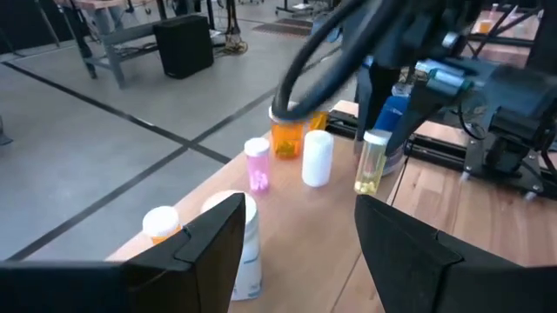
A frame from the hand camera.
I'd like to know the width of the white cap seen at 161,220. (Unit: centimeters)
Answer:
Around 2.7 cm
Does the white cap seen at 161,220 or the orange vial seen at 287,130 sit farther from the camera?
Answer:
The orange vial
